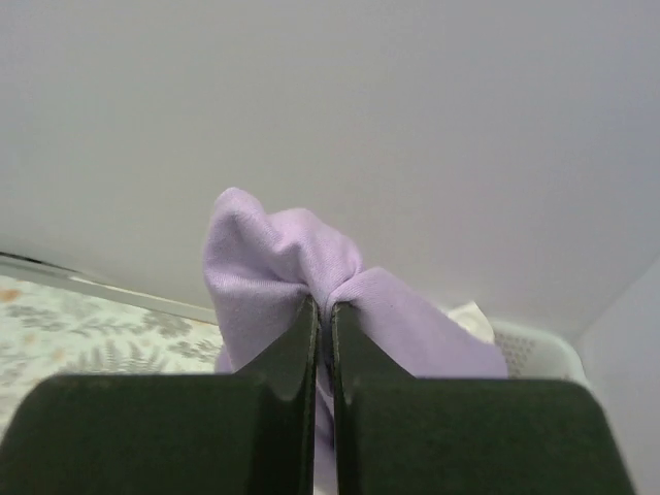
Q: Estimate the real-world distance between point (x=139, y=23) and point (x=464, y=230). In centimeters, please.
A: 39.2
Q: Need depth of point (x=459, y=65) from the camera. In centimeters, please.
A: 34.0
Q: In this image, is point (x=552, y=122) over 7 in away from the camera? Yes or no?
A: Yes.
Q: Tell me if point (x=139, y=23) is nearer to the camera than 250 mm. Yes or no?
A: No.
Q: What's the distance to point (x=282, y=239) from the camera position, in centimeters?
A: 14.0
